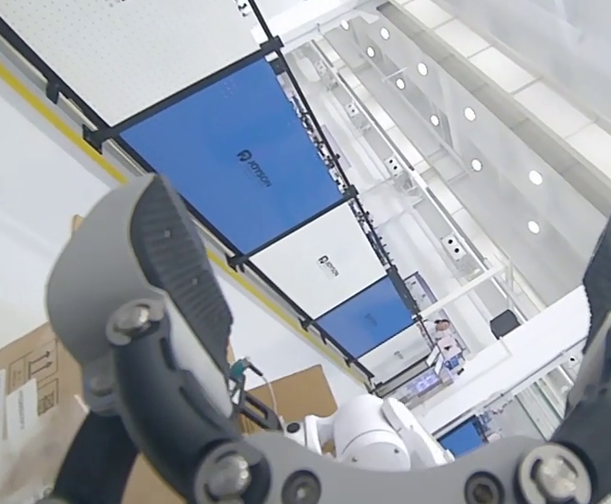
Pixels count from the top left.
**How far back from the lens is pixel [200, 163] in feet?**
Close to 9.8 feet.

**If I'm looking through this camera, how far away is pixel [283, 175] in feet?**
10.7 feet.

**Nearer to camera: pixel [35, 113], or pixel [557, 284]?**
Pixel [35, 113] is in front.

**How far from the camera would you say pixel [191, 94] is in feet?**
The camera is 8.5 feet from pixel [191, 94].

**Calculate the distance from pixel [191, 94] to pixel [557, 284]. Measure in feet.**
roughly 21.3 feet

**I want to know how far pixel [368, 238] is from the camera. Measure in feet.**
Depth: 13.6 feet.

